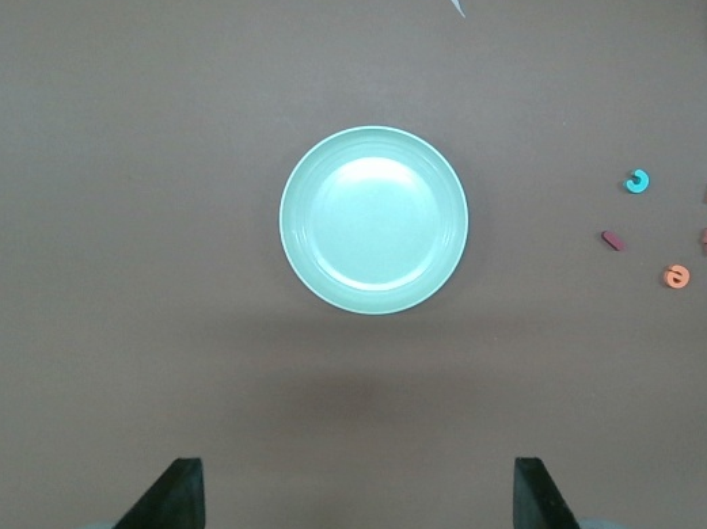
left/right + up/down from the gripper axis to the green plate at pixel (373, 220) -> 0.012 m to the left and 0.080 m up.
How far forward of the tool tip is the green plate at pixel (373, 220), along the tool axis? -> 0.415 m.
